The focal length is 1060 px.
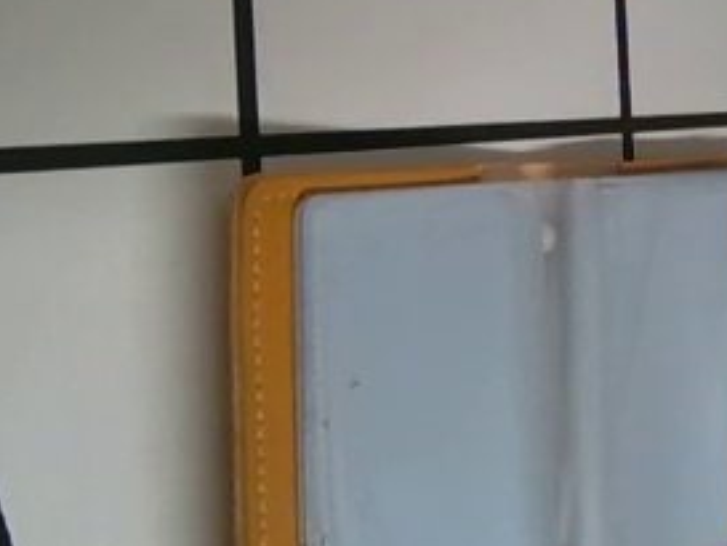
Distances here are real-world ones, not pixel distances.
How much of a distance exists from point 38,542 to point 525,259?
10.0cm

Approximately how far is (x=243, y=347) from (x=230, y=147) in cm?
3.5

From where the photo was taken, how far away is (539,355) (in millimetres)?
216

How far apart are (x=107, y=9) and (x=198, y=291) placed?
49mm

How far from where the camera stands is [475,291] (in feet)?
0.671

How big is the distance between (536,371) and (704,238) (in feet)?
0.188

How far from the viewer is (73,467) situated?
6.89 inches

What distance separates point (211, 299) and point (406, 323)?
0.035 metres

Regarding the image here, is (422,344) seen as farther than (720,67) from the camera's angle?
No

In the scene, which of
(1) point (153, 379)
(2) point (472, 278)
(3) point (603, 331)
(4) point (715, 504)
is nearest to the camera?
(1) point (153, 379)

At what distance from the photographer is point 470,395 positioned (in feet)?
0.673

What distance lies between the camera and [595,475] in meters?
0.227

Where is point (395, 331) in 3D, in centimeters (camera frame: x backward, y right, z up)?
(-19.4, 0.6, -1.0)

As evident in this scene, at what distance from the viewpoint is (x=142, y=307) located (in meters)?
0.179

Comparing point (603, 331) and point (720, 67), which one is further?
point (720, 67)

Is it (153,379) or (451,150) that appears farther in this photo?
(451,150)

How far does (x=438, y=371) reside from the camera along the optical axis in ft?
0.658

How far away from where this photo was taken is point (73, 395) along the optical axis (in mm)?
174

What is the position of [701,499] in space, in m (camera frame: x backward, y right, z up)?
(-0.246, 0.079, -0.053)

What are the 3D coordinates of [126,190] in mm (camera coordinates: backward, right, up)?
(-176, -38, 14)

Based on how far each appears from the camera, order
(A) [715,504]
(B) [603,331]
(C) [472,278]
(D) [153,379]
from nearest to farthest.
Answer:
1. (D) [153,379]
2. (C) [472,278]
3. (B) [603,331]
4. (A) [715,504]

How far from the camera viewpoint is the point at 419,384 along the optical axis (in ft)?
0.650

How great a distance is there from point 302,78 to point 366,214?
28 millimetres
